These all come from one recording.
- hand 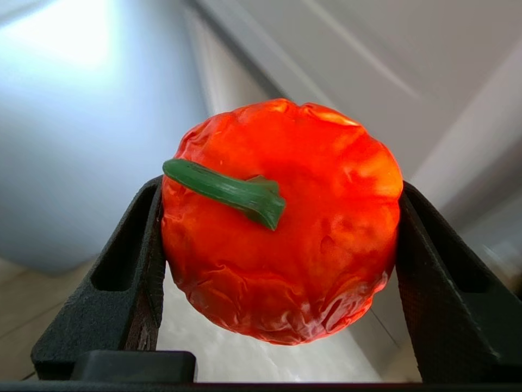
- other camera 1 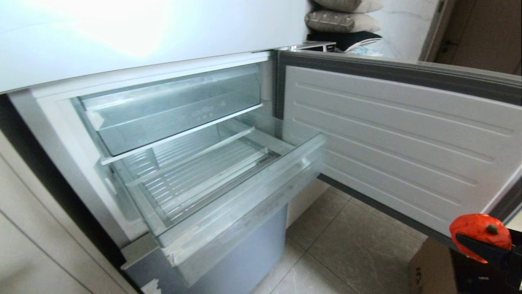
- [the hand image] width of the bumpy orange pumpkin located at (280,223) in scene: 0.062 m.
